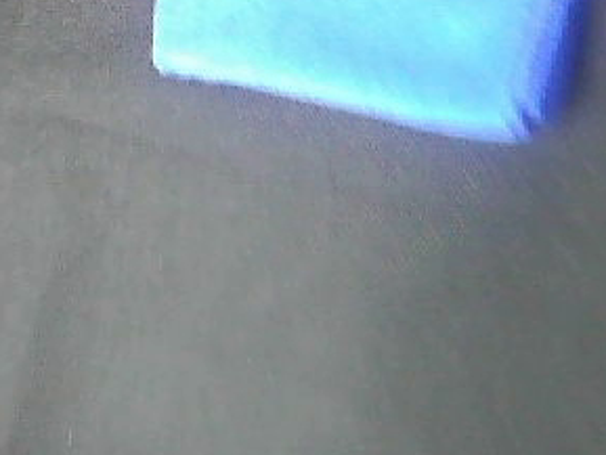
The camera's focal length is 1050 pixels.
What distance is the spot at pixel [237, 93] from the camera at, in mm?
414 mm

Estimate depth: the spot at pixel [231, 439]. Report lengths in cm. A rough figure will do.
42 cm

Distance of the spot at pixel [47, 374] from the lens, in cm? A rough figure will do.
48 cm

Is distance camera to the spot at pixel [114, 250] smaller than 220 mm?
no

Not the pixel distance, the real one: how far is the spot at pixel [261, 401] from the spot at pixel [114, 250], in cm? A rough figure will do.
10 cm

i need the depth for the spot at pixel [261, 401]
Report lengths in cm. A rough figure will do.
41 cm

